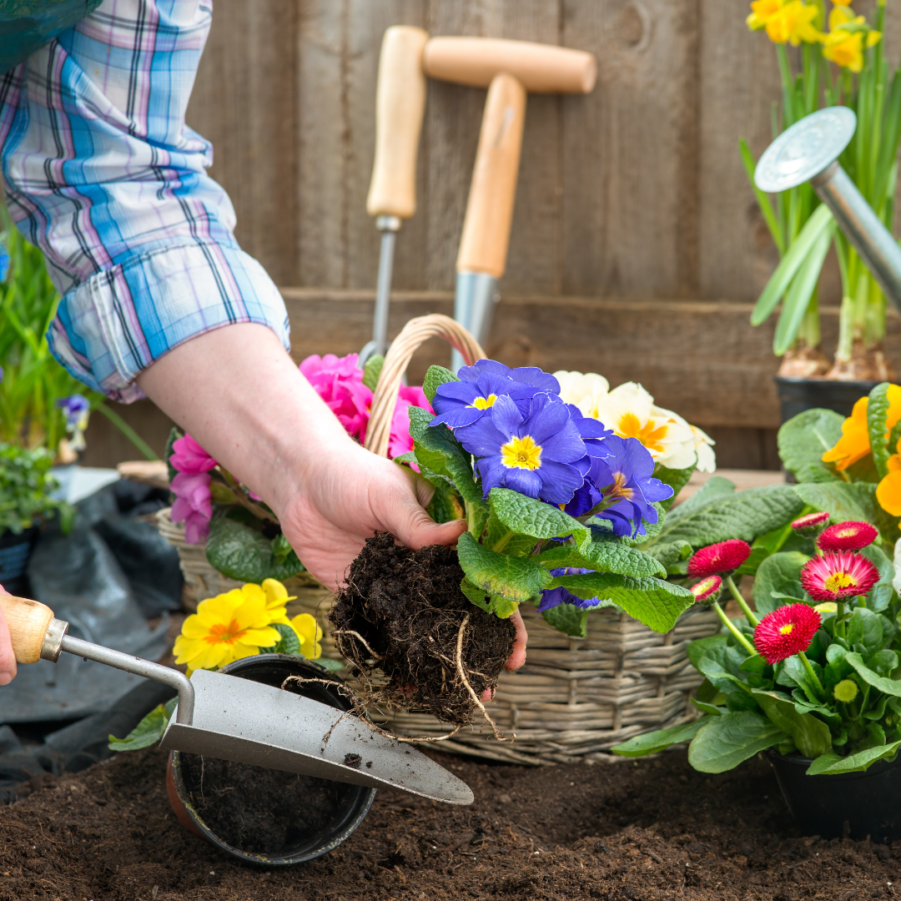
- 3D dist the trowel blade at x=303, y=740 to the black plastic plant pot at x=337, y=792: 7 cm.
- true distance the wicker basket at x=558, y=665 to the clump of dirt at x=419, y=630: 20 cm.
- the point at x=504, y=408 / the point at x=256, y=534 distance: 29 cm.
